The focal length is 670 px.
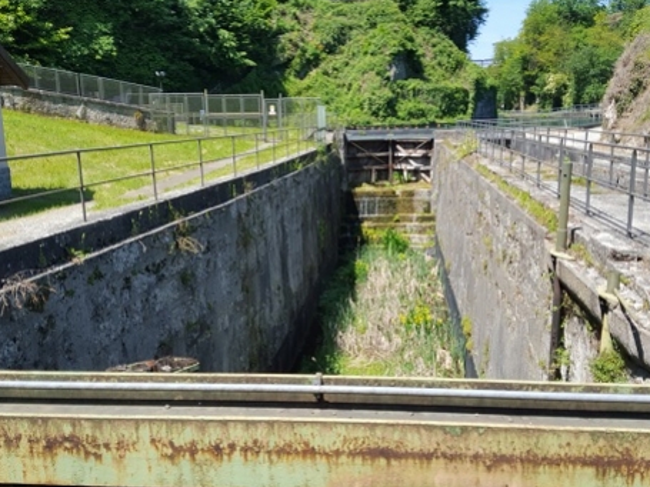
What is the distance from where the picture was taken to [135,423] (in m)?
2.82

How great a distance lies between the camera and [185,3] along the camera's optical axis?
135ft

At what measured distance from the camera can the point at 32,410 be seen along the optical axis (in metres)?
2.92

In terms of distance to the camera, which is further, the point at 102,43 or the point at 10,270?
the point at 102,43

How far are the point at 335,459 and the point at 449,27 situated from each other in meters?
57.6

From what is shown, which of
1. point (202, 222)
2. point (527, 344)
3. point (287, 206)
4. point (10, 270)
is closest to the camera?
point (10, 270)

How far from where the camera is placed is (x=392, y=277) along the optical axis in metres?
19.5

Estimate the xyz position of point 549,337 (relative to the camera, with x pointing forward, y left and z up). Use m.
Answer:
(7.24, -2.41, -1.01)

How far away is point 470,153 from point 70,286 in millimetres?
15895

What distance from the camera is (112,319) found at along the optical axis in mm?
7359

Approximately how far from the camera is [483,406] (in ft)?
9.12

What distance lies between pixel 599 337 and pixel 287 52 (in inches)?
1859

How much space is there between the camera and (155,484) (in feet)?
9.45

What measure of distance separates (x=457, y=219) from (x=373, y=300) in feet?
10.3

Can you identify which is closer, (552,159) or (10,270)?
(10,270)

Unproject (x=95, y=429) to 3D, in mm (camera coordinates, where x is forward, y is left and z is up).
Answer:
(2838, 969, -782)

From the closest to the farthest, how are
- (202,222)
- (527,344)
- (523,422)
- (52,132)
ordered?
(523,422) < (527,344) < (202,222) < (52,132)

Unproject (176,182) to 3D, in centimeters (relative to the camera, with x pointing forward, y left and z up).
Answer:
(1401, 309, 128)

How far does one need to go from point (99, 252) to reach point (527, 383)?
5.64 m

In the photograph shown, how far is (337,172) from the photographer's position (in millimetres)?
26540

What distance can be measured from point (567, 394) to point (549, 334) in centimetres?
483

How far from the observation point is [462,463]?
2694 mm

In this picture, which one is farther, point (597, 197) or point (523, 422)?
point (597, 197)
